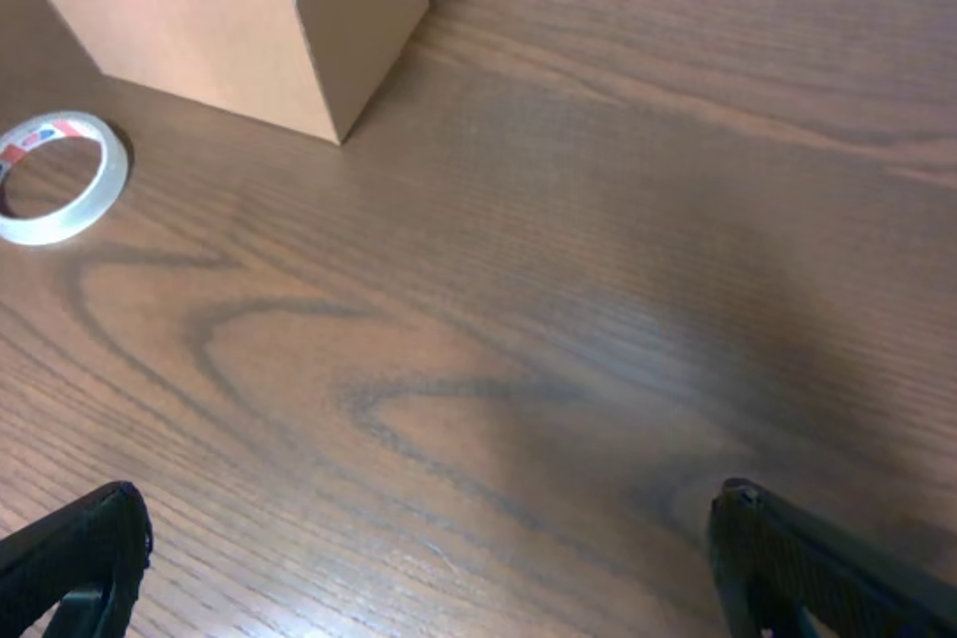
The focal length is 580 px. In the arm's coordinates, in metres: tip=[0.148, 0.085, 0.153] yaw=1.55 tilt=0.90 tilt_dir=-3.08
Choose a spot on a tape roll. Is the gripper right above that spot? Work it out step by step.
Tape roll: pixel (61, 224)
Spot straight below the gripper: (462, 575)
Offset right in the picture ≈ -0.229 m
Offset up in the picture ≈ 0.184 m
Picture right, in the arm's axes = (cos(yaw), sin(yaw)) = (cos(1.55), sin(1.55)) = (0.021, 1.000)
Picture up, in the arm's axes = (-sin(yaw), cos(yaw)) = (-1.000, 0.021)
Move = offset right × picture right + offset up × picture up = -0.229 × (0.021, 1.000) + 0.184 × (-1.000, 0.021) = (-0.189, -0.225) m
Target = tip + move = (0.148, 0.085) + (-0.189, -0.225) = (-0.041, -0.140) m
Distance to move = √((-0.189)² + (-0.225)²) = 0.294 m
Lined up (within 0.02 m)? 0.294 ≥ 0.02, so no
